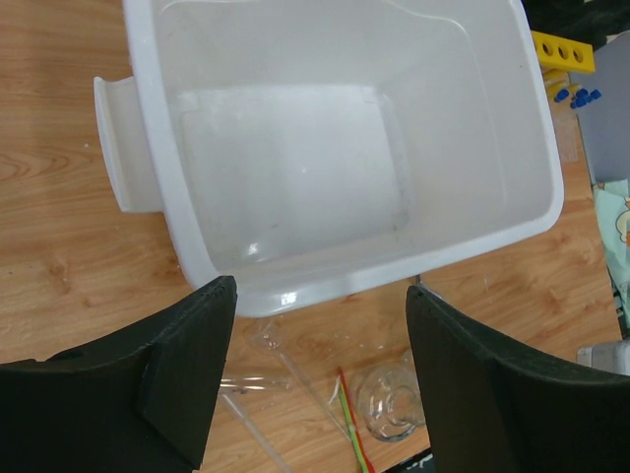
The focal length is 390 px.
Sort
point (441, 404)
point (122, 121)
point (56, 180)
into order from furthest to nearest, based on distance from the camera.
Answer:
point (56, 180) > point (122, 121) > point (441, 404)

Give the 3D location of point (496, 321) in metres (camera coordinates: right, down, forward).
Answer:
(0.246, 0.114, 0.535)

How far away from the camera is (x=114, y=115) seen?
0.747ft

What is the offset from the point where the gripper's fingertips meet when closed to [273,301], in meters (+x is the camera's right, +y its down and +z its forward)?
(-0.026, 0.016, 0.067)

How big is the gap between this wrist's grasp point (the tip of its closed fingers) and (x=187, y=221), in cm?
9.2

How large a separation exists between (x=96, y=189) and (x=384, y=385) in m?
0.364

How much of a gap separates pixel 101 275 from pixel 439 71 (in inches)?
15.44

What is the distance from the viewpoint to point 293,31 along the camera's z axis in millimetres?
331

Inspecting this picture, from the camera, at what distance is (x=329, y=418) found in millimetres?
416

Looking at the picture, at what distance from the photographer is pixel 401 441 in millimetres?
451

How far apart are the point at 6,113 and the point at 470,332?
0.396 m

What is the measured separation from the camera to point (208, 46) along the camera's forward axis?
31.9 centimetres

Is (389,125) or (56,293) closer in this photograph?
(56,293)

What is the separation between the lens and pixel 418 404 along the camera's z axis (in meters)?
0.461

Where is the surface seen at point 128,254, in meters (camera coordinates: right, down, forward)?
(-0.175, 0.013, 0.348)

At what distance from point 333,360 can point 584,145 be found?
675 mm

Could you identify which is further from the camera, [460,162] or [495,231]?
[460,162]

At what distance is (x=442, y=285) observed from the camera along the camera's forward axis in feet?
1.638

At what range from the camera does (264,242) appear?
0.403 m

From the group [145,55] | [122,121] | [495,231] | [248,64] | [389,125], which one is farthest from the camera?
[389,125]

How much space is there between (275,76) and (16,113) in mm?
234

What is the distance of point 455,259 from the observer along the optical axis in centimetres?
27.7

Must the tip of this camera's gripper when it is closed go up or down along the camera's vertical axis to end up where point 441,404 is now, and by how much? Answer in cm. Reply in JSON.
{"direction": "down", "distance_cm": 2.5}

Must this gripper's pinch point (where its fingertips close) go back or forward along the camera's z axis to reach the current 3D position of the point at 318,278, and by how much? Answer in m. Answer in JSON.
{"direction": "forward", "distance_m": 0.083}

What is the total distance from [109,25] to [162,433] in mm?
403

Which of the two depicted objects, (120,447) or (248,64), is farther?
(248,64)

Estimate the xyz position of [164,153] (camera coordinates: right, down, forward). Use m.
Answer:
(-0.082, -0.045, 0.200)
